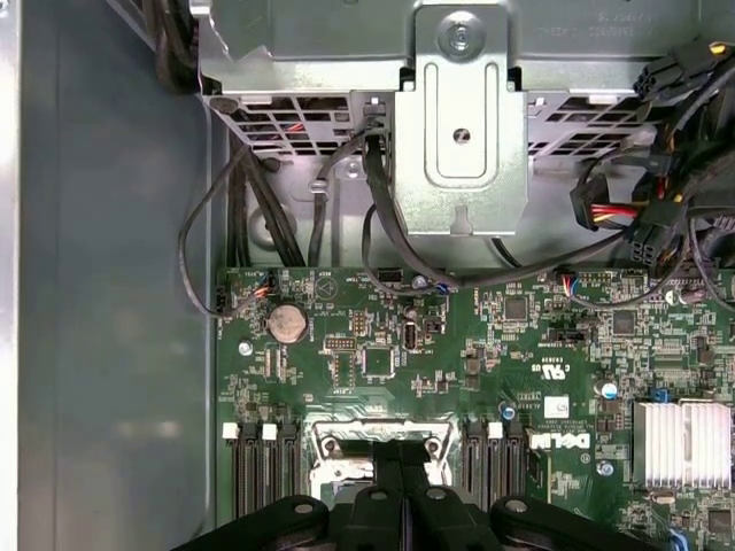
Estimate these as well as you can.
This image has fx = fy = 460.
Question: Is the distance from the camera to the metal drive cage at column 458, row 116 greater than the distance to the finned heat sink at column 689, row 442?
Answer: No

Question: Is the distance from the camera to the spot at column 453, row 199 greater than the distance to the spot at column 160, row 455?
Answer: No

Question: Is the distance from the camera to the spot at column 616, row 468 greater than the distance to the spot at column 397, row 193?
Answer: Yes

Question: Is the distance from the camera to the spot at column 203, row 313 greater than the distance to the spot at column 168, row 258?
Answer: Yes

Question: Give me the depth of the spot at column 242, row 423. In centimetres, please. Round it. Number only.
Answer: 25

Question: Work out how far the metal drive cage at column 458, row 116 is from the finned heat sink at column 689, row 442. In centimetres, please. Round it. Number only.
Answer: 21

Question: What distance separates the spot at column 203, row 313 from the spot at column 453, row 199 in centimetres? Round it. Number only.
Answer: 15

